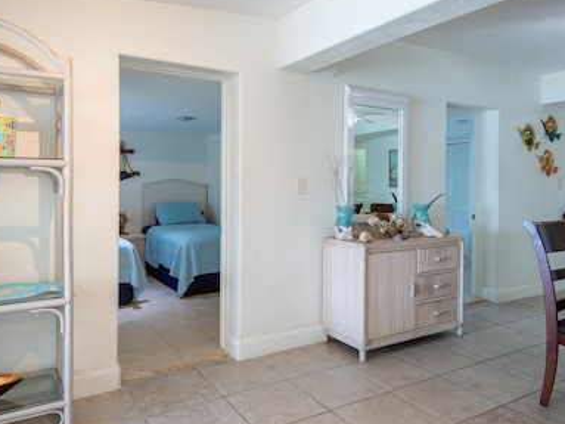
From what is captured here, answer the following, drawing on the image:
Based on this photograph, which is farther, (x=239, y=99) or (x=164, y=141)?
(x=164, y=141)

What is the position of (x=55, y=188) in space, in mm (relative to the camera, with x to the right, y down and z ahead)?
(-1219, -123, 2519)

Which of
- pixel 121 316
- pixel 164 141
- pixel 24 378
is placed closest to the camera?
pixel 24 378

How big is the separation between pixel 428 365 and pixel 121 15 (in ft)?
9.31

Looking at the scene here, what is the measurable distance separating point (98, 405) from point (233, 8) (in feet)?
8.01

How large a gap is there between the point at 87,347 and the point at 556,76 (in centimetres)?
491

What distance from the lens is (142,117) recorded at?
19.8 ft

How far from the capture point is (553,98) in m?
4.76

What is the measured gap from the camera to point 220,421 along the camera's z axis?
2263 mm

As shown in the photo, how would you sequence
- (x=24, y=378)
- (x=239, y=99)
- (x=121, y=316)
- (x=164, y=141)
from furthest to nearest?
(x=164, y=141) → (x=121, y=316) → (x=239, y=99) → (x=24, y=378)

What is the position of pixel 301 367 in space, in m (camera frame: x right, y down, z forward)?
(0.13, 1.00, 2.96)

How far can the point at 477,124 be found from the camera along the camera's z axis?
4753 millimetres

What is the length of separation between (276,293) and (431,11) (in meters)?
1.98

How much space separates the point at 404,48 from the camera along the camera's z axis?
3.84 meters

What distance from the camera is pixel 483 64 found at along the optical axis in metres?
4.38

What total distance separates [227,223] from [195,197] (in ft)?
14.7

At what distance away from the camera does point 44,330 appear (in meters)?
2.50

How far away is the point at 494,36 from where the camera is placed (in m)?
3.58

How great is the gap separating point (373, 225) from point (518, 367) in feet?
4.38

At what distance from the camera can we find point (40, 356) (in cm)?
249

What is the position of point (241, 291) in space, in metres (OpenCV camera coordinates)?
(-0.28, 0.54, 3.11)

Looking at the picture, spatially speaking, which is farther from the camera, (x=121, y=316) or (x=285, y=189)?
(x=121, y=316)

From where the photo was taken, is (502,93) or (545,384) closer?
(545,384)
